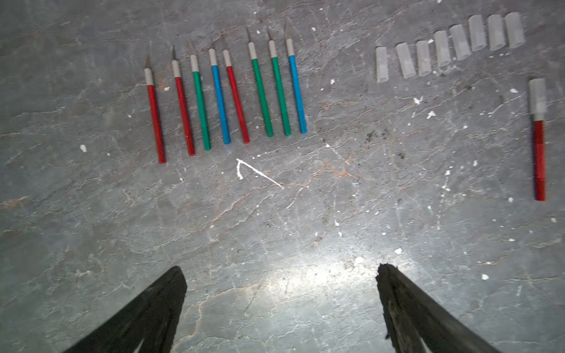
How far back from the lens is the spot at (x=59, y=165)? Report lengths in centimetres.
Roughly 25.5 centimetres.
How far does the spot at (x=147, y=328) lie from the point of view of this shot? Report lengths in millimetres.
About 72 millimetres.
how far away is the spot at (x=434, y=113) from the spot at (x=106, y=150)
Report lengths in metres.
It's about 0.424 metres.
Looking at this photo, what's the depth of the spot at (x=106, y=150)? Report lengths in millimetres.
Looks like 255 millimetres.
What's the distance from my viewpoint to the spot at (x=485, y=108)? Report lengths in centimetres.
25.5 centimetres or so.
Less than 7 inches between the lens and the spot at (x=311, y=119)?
no
